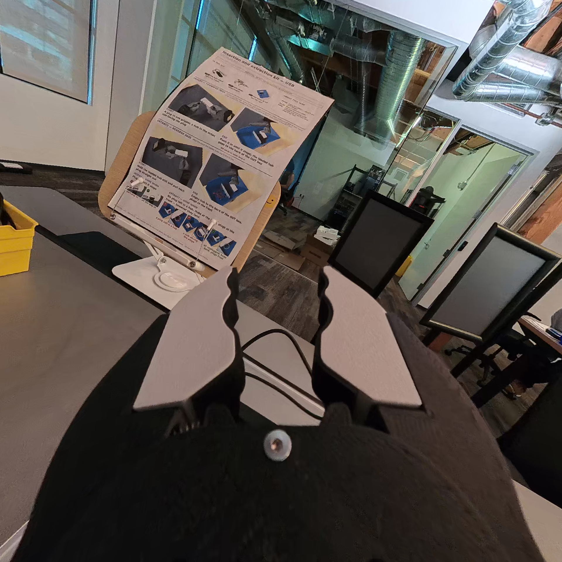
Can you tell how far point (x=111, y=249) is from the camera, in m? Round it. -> 0.60 meters
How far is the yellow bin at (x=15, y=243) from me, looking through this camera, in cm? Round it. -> 40 centimeters
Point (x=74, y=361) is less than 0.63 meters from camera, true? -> yes
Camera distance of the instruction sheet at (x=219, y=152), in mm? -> 448 millimeters
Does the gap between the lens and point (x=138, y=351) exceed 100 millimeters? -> no
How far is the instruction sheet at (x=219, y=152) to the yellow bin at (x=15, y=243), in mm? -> 378 millimeters
